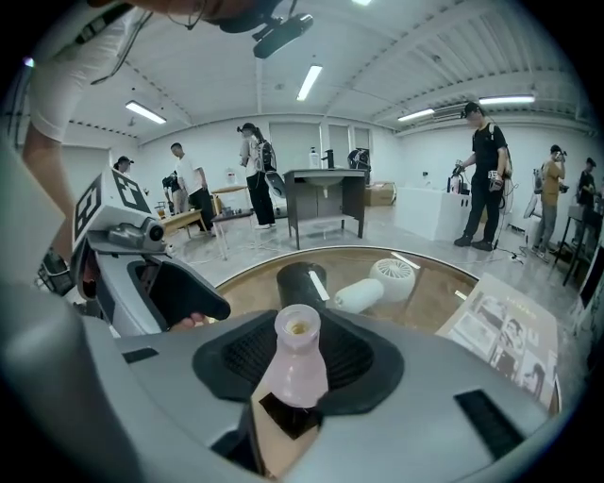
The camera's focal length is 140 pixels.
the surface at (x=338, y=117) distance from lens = 3.67 m
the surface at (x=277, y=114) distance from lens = 3.33 m
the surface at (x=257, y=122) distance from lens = 3.28 m
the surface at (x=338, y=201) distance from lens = 1.84 m
